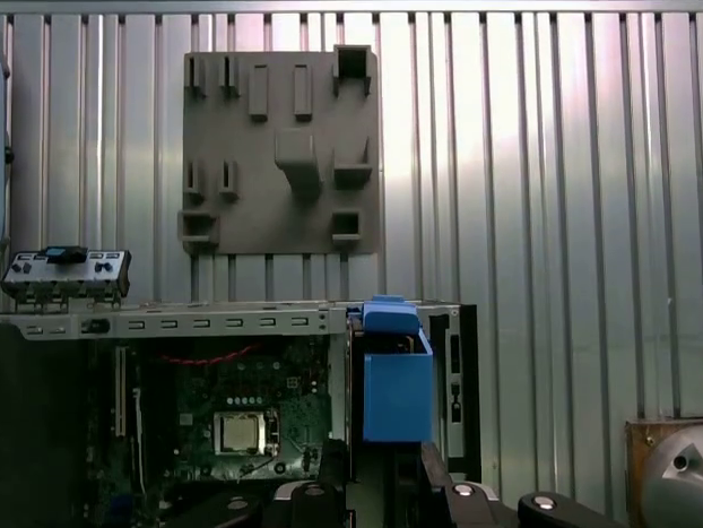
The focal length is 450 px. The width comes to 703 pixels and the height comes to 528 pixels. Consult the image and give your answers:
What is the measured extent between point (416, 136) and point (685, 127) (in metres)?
0.30

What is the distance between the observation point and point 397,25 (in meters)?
0.49

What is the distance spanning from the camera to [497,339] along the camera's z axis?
0.48 meters

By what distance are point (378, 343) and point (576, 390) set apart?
0.43 m

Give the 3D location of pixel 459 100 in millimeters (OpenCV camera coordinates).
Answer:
(118, -180, 491)

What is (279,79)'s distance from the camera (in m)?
0.48

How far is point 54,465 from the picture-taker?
396 mm

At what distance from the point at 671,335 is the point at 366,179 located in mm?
374

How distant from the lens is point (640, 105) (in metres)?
0.49

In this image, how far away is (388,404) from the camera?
0.403 feet

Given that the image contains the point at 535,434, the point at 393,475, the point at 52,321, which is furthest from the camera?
the point at 535,434

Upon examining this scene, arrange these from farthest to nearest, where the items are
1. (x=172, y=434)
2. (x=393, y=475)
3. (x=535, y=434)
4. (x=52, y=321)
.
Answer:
(x=535, y=434) → (x=172, y=434) → (x=52, y=321) → (x=393, y=475)

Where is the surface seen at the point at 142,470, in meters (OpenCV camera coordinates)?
(-0.180, 0.178, 0.380)

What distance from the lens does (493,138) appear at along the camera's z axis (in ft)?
1.60

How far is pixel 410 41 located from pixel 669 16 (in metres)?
0.29

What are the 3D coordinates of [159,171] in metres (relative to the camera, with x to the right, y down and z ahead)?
(-0.205, -0.099, 0.479)

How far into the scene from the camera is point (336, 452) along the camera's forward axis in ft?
0.46

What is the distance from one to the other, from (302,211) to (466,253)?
7.12 inches

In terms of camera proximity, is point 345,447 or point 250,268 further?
point 250,268

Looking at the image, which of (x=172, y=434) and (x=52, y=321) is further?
(x=172, y=434)

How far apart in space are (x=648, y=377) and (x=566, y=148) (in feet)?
0.87

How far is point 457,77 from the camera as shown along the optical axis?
0.49 meters
